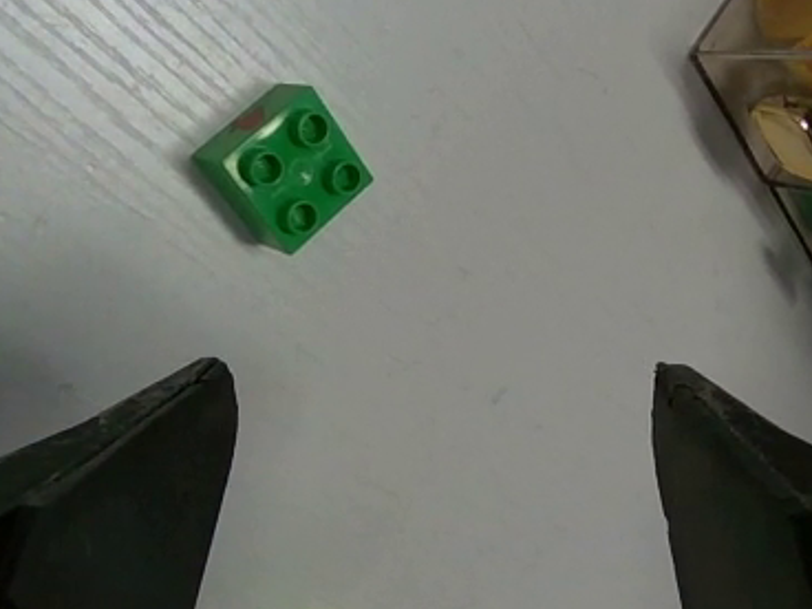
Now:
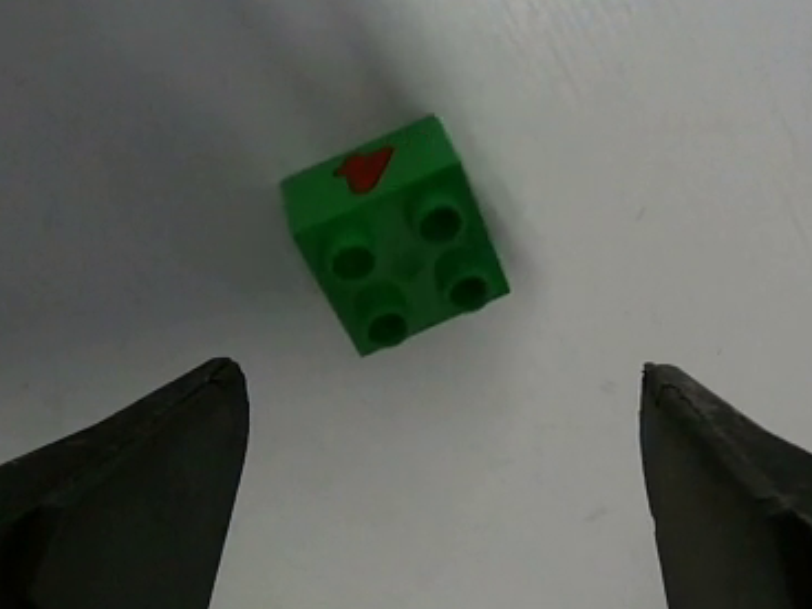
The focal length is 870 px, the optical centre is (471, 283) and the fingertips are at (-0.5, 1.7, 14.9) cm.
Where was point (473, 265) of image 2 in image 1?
[345, 157]
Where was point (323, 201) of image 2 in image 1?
[230, 147]
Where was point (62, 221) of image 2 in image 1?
[49, 222]
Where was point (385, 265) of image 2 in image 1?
[288, 168]
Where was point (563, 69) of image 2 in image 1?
[352, 30]
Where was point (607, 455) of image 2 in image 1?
[486, 337]
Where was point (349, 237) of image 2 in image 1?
[260, 150]
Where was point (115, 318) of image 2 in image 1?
[105, 299]
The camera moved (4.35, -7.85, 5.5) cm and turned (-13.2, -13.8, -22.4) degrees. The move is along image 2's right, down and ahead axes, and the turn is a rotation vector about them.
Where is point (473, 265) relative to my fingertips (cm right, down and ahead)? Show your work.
In image 1: (345, 157)
Lens distortion: small
With the camera's turn undone = (345, 157) rotated by (13.2, 13.8, 22.4) degrees = (652, -55)
Disparity in y = -55 - 265 = -320 px
Pixels from centre = -55 - 283 = -338 px
Depth = (focal length * move down - pixels from centre * move ahead) / disparity = (870 * (-7.85) - (-338) * 5.5) / (-320) = (-6829.5 - (-1859)) / (-320) = -4970.5 / (-320) = 15.5 cm
Right of the camera = (x - centre x) * depth / focal length = (473 - 471) * 15.5 / 870 = 0.0 cm
Down from the camera = (y - centre y) * depth / focal length = (265 - 283) * 15.5 / 870 = -0.3 cm
From the fingertips = (right, down, depth) - fingertips = (0.0, -0.3, 15.5) - (-0.5, 1.7, 14.9) = (0.5, -2.0, 0.6) cm
Would closing now pinch that exact spot? no
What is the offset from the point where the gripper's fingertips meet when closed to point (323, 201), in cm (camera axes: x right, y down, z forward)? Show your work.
In image 1: (230, 147)
Lens distortion: small
With the camera's turn undone = (230, 147) rotated by (13.2, 13.8, 22.4) degrees = (544, -105)
Disparity in y = -105 - 201 = -306 px
Pixels from centre = -105 - 283 = -388 px
Depth = (focal length * move down - pixels from centre * move ahead) / disparity = (870 * (-7.85) - (-388) * 5.5) / (-306) = (-6829.5 - (-2134)) / (-306) = -4695.5 / (-306) = 15.3 cm
Right of the camera = (x - centre x) * depth / focal length = (323 - 471) * 15.3 / 870 = -2.6 cm
Down from the camera = (y - centre y) * depth / focal length = (201 - 283) * 15.3 / 870 = -1.4 cm
From the fingertips = (right, down, depth) - fingertips = (-2.6, -1.4, 15.3) - (-0.5, 1.7, 14.9) = (-2.1, -3.1, 0.4) cm
Would closing now pinch that exact spot? no
